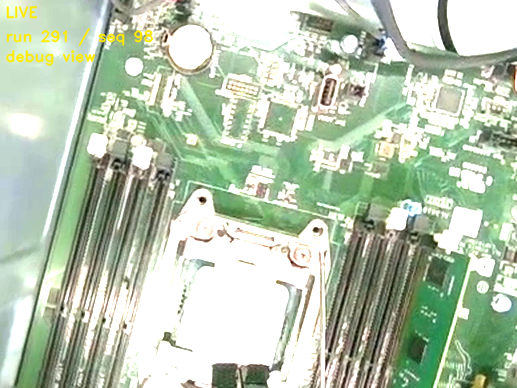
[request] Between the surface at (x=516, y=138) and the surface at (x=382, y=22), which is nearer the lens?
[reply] the surface at (x=382, y=22)
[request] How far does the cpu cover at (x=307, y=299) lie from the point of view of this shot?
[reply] 24.7 cm
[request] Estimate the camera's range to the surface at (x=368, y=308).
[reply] 24.9 cm
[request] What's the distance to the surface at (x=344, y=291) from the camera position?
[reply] 24.9 cm
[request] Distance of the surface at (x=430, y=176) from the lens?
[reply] 25.4 cm
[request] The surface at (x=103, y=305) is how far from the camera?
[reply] 23.9 cm
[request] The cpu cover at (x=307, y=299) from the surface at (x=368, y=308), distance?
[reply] 2.9 cm
